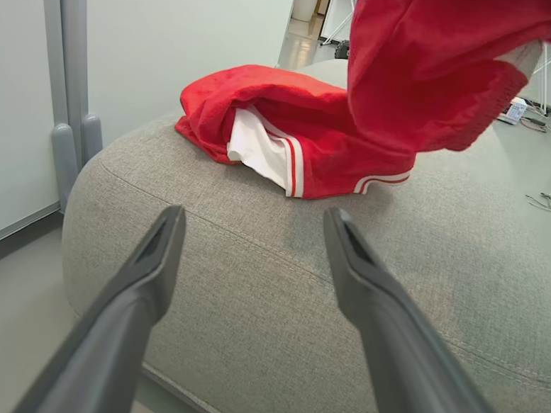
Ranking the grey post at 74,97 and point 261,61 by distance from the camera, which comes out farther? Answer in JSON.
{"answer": "point 261,61"}
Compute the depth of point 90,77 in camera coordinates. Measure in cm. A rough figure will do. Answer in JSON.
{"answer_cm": 60}
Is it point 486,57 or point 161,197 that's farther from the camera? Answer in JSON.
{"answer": "point 161,197"}
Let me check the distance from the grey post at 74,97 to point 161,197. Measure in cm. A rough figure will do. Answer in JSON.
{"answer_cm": 40}
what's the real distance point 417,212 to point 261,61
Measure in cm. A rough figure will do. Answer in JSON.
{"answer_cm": 108}
